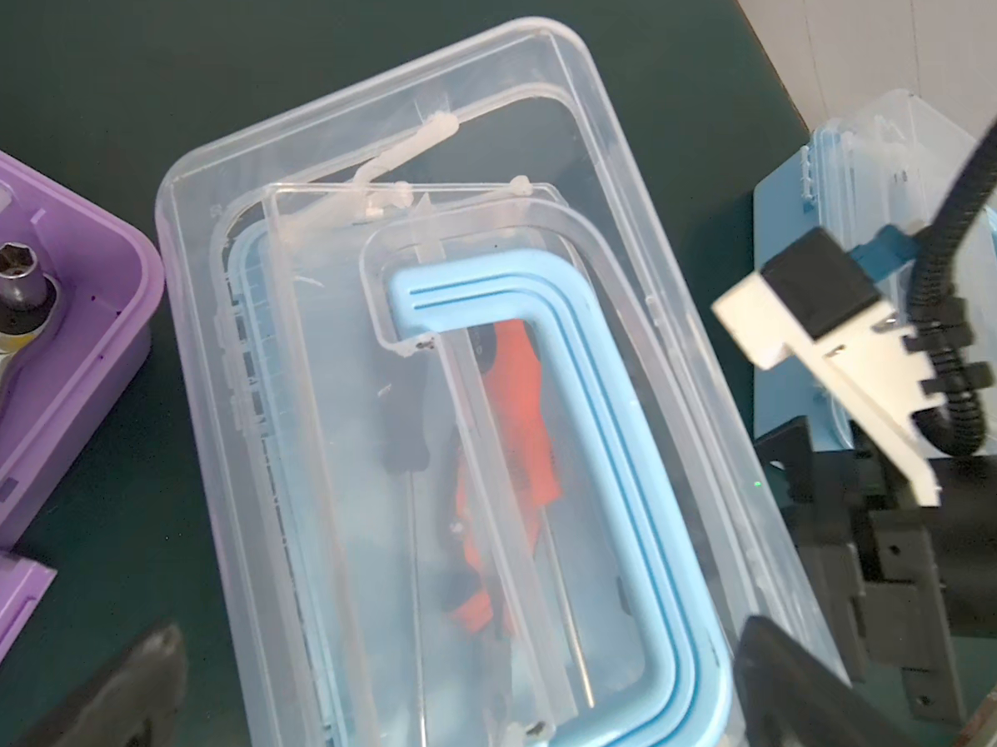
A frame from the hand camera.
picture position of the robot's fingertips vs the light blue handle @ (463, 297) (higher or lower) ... lower
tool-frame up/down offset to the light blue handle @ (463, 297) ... up: 0.03 m
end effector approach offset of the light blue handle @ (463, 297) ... 0.08 m
